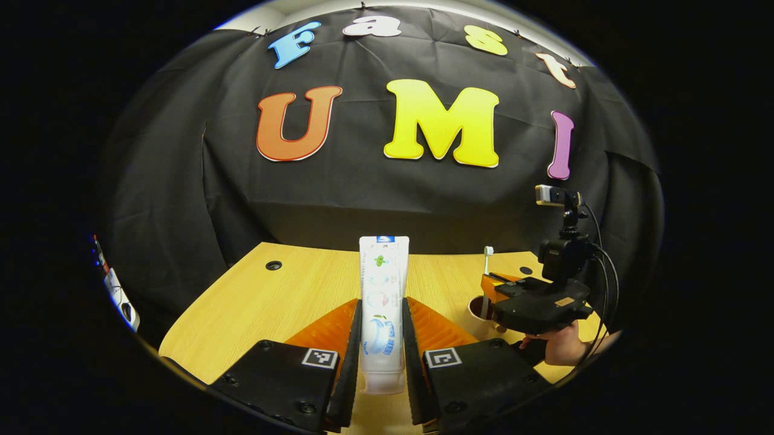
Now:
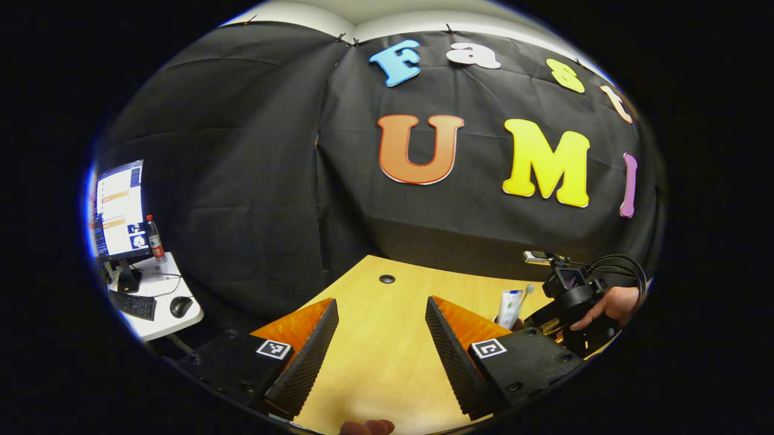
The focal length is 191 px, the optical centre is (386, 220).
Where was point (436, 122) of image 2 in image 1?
[312, 94]
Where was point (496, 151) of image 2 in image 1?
[377, 115]
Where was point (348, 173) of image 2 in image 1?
[230, 161]
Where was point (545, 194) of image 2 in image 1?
[438, 155]
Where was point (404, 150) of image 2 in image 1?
[279, 128]
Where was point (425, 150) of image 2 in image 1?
[300, 125]
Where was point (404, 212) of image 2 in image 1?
[281, 193]
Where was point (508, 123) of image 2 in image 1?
[390, 84]
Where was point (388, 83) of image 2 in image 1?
[276, 66]
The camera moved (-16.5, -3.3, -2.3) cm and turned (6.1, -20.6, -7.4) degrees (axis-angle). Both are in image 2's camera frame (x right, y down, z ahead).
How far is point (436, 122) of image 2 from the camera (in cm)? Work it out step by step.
In image 1: (312, 94)
Lens distortion: too large to triangulate
Depth ≈ 55.7 cm
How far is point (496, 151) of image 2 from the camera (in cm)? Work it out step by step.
In image 1: (377, 115)
Lens distortion: too large to triangulate
Depth ≈ 50.0 cm
